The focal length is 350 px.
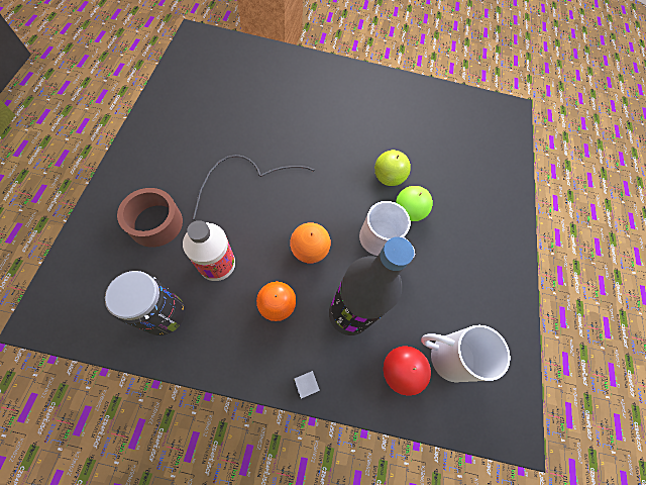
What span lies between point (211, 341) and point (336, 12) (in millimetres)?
2006

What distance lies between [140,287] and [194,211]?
9.03 inches

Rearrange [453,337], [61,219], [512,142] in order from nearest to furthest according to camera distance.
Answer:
[453,337] < [512,142] < [61,219]

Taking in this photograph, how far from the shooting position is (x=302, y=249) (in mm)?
597

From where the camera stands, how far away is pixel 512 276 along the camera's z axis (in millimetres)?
675

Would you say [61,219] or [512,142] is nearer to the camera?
[512,142]

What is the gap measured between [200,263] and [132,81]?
1519 mm

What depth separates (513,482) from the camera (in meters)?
1.13

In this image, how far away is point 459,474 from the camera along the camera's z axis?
1123 millimetres

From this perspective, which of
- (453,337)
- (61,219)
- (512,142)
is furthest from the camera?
(61,219)

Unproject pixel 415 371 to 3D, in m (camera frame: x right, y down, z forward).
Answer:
(0.138, 0.193, 0.524)

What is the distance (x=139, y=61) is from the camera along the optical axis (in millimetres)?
1683

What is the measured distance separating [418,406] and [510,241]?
37.3 cm

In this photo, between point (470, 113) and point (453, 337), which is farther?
point (470, 113)

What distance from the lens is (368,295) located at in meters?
0.41

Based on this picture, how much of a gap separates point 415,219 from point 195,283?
42.1cm

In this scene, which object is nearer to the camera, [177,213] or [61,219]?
[177,213]

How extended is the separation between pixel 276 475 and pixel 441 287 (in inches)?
33.32

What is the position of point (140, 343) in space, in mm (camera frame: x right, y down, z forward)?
(-297, 163, 569)

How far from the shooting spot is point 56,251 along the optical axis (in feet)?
2.02

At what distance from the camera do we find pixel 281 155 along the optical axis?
737 millimetres

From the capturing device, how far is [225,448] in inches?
43.08

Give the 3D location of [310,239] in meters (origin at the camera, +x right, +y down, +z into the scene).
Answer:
(-0.021, -0.004, 0.595)
